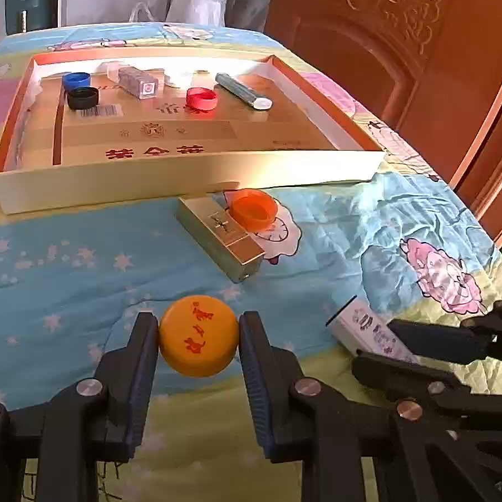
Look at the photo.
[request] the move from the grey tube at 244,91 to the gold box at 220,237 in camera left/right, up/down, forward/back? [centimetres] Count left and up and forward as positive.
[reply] 3.4, -15.1, -14.6
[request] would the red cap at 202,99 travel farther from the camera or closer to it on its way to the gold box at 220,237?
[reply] closer
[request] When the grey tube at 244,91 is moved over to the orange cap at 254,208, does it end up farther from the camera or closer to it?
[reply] closer
